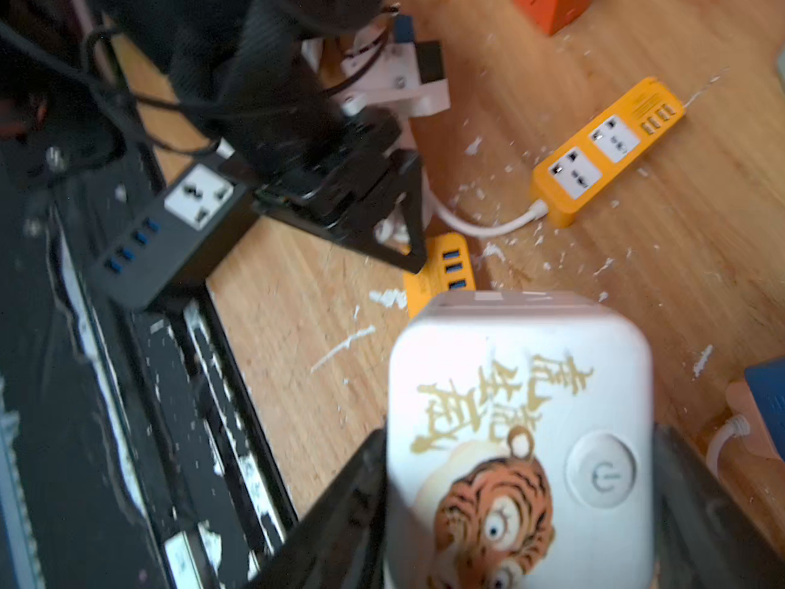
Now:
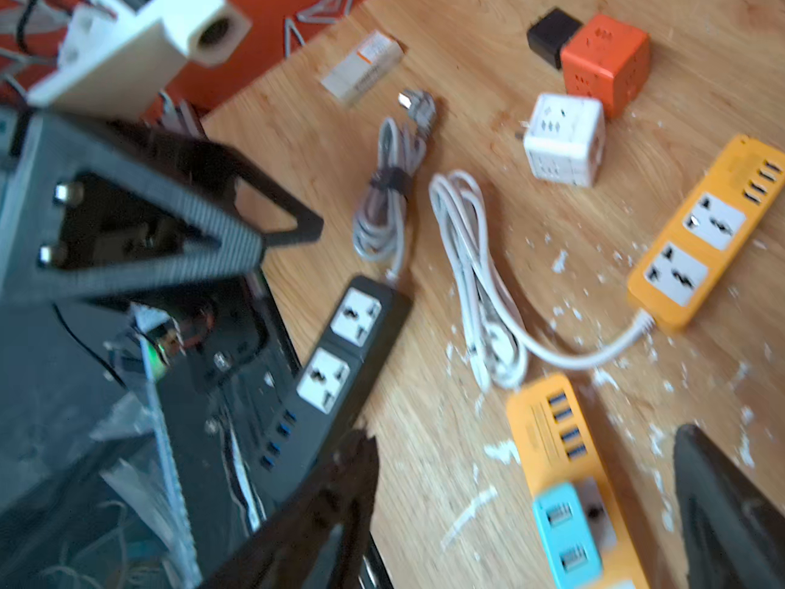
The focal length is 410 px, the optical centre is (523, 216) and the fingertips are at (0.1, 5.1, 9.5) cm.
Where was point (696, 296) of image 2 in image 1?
[586, 194]
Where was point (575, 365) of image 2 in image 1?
[472, 232]
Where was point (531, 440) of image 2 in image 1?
[421, 285]
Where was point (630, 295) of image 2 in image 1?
[532, 184]
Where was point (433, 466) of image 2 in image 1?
[312, 301]
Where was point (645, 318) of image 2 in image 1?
[540, 207]
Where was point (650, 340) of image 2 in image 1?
[540, 227]
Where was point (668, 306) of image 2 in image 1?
[562, 198]
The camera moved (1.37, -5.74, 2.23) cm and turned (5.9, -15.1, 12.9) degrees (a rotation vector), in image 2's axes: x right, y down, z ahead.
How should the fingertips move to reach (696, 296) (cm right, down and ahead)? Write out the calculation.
In image 1: (586, 194)
Lens distortion: small, but non-square pixels can throw off triangulation
Estimated depth ≈ 29.1 cm
Right of the camera ≈ 12.3 cm
Down from the camera ≈ 5.3 cm
From the fingertips = (right, down, depth) − fingertips = (12.3, 5.3, 29.1) − (0.1, 5.1, 9.5) = (12.2, 0.2, 19.6) cm
If I closed now, would that point be between the fingertips? no
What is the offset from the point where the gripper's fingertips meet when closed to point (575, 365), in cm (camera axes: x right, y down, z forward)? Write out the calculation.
In image 1: (472, 232)
Lens distortion: small, but non-square pixels can throw off triangulation
Estimated depth ≈ 31.0 cm
Right of the camera ≈ 4.0 cm
Down from the camera ≈ 10.5 cm
From the fingertips = (right, down, depth) − fingertips = (4.0, 10.5, 31.0) − (0.1, 5.1, 9.5) = (3.9, 5.4, 21.5) cm
If I closed now, would that point be between the fingertips? no
